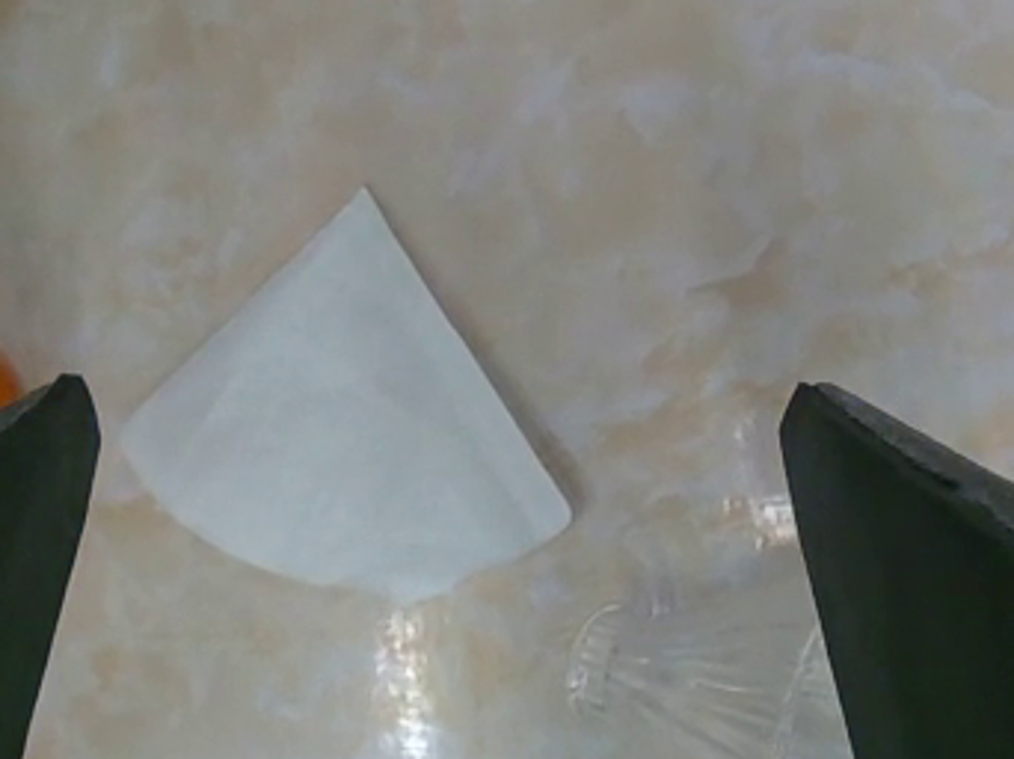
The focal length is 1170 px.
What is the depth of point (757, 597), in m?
0.291
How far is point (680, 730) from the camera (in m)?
0.297
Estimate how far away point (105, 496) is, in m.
0.387
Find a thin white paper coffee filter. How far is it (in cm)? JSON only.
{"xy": [333, 440], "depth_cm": 34.7}
